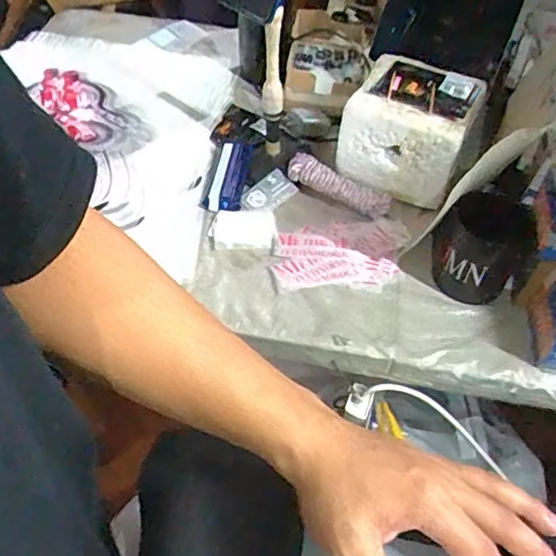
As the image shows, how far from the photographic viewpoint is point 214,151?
32.05 inches

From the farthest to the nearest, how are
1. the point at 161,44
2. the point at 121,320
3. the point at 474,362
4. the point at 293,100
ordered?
the point at 161,44 → the point at 293,100 → the point at 474,362 → the point at 121,320

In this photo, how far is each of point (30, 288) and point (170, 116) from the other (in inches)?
23.91

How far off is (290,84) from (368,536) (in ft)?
2.18

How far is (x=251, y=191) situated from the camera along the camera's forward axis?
0.75 metres

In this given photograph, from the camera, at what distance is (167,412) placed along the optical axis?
36.5cm

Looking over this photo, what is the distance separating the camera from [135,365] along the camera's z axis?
0.35 m

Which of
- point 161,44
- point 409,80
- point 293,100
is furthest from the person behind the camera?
point 161,44

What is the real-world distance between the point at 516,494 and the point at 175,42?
0.88 m

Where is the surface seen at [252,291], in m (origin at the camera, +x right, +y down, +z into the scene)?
(-0.028, 0.015, 0.661)

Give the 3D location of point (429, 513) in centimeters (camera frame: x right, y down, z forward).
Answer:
(8.4, 13.0, 33.0)

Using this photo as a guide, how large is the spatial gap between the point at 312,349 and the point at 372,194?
224 mm

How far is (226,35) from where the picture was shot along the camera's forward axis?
98.5 cm

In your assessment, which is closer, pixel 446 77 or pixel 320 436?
pixel 320 436

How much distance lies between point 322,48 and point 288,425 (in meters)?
0.69

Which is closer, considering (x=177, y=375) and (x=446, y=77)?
(x=177, y=375)

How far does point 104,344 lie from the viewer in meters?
0.34

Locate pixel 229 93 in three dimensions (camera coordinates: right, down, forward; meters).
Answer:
(-0.074, -0.283, 0.912)

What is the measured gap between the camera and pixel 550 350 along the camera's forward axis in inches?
23.09

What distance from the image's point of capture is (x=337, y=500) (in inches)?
13.17

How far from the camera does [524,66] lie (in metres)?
0.75

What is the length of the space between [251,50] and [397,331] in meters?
0.56

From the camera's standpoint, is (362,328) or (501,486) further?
(362,328)
